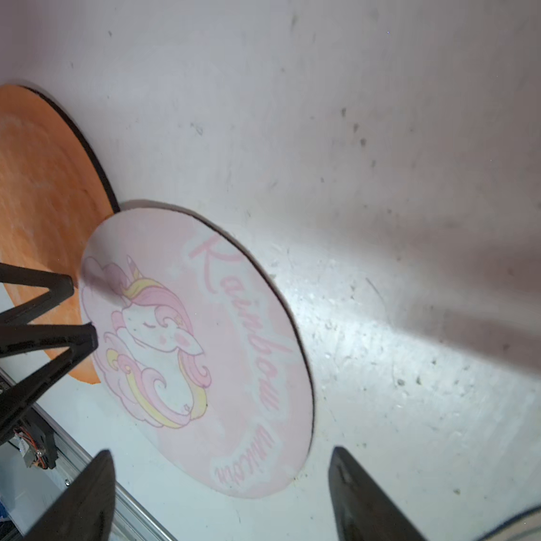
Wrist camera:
Operator: After a 5.5cm push forward along its pointing axis, is the end effector still shy of the unicorn coaster @ <228, 346>? Write 1 for yes and 0 for no.
Robot: 1
Operator: lateral delta fingertips to the unicorn coaster @ <228, 346>
Robot: Left: 0.1cm
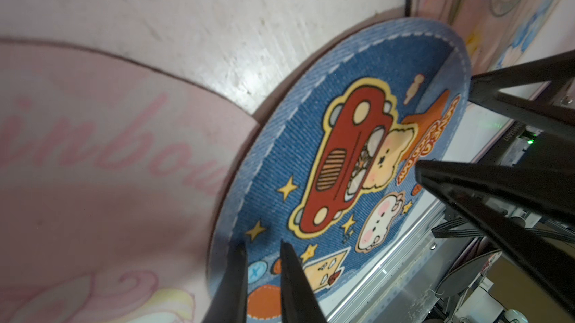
Operator: lateral delta fingertips to the rainbow coaster @ <57, 175>
Robot: Left: 4.8cm
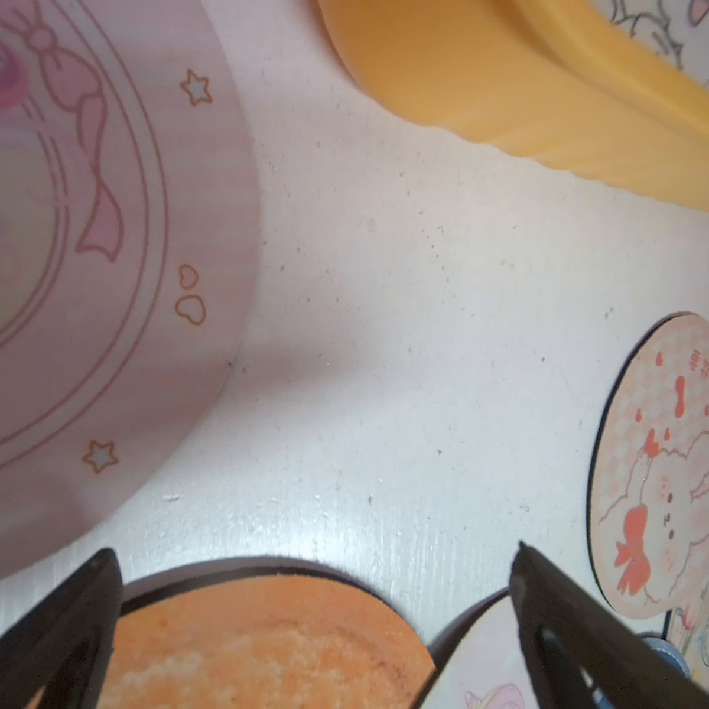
Operator: lateral delta fingertips to the orange coaster @ <264, 644>
Robot: Left: 1.4cm
